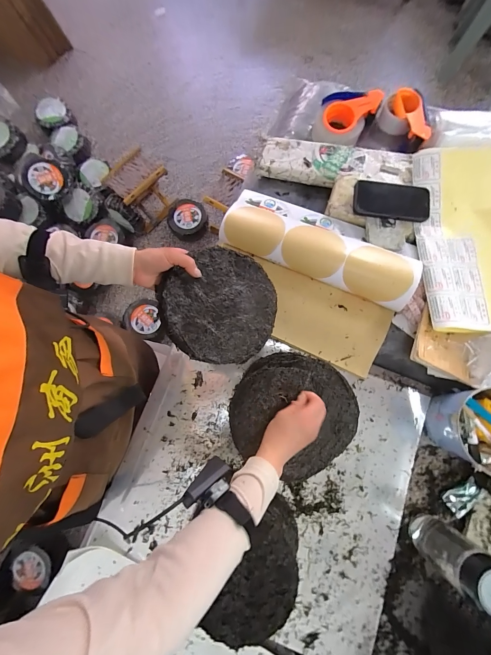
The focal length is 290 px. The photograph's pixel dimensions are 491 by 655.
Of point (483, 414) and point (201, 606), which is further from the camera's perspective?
point (483, 414)

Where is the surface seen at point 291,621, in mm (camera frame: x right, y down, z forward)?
(89, 574, 557)

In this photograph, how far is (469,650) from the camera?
448 millimetres

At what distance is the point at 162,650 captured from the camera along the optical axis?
9.79 inches

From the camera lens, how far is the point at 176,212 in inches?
56.60

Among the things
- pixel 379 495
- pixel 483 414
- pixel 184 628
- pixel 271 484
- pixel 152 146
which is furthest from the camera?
pixel 152 146

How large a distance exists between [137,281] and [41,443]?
26.9 cm

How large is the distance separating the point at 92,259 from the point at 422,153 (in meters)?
0.725

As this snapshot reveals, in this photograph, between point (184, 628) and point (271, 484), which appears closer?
point (184, 628)

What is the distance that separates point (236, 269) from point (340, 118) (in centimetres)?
54.4

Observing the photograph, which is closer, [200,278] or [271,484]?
[271,484]

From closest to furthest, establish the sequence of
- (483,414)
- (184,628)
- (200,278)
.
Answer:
(184,628) < (200,278) < (483,414)

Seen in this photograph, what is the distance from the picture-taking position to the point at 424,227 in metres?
0.625

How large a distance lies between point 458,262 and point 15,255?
78.9 centimetres

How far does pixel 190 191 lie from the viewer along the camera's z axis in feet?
5.172

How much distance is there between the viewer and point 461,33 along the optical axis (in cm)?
157.9

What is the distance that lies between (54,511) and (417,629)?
0.705 metres

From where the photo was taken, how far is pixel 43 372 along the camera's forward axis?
286mm

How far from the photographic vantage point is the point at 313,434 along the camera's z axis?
0.461m

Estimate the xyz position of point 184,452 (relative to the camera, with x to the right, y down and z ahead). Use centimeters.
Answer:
(-13.2, 27.3, 62.0)

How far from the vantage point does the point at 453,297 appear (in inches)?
22.33

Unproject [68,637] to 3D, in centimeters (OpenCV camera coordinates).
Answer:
(-13.4, 23.4, 21.5)

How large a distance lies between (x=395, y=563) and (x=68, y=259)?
817 mm
